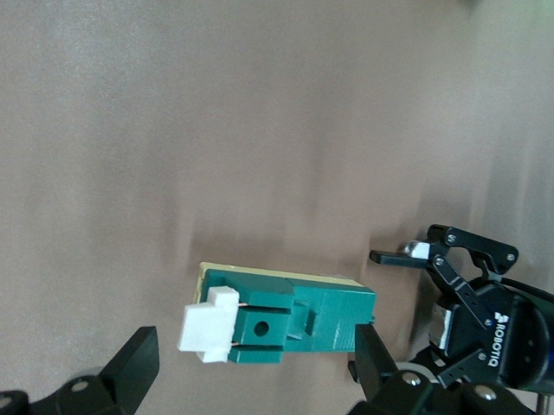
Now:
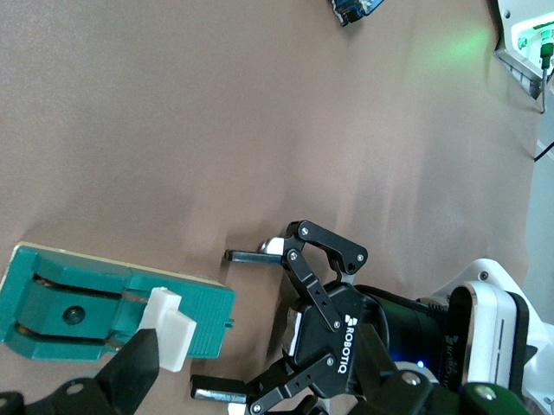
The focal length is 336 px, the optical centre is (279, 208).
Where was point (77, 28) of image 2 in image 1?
[222, 69]
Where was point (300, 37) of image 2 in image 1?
[419, 21]
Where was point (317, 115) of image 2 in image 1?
[439, 102]
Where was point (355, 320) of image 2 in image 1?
[506, 317]
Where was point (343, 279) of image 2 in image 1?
[490, 277]
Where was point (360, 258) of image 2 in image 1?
[510, 257]
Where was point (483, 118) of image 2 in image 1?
out of view
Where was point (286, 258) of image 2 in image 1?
[431, 263]
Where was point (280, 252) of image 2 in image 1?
[426, 257]
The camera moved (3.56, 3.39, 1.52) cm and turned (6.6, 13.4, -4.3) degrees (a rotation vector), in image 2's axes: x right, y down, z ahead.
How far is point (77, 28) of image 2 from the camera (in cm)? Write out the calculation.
In image 1: (222, 69)
Lens distortion: small
With the camera's turn undone = (222, 69) rotated by (-6.6, -13.4, 4.3) degrees = (150, 98)
Disparity in x = 150 - 77 = 73 px
Pixels from centre = 150 - 279 = -129 px
Depth = (focal length × move right - pixels from centre × move ahead) / disparity = (336 × 3.56 - (-129) × 1.52) / 73 = (1196.16 - (-196.08)) / 73 = 1392.24 / 73 = 19.1 cm
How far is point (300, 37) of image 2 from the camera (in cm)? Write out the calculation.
In image 1: (419, 21)
Lens distortion: small
With the camera's turn undone = (419, 21) rotated by (-6.6, -13.4, 4.3) degrees = (339, 86)
Disparity in y = 86 - 37 = 49 px
Pixels from centre = 86 - 208 = -122 px
Depth = (focal length × move down - pixels from centre × move ahead) / disparity = (336 × 3.39 - (-122) × 1.52) / 49 = (1139.04 - (-185.44)) / 49 = 1324.48 / 49 = 27.0 cm
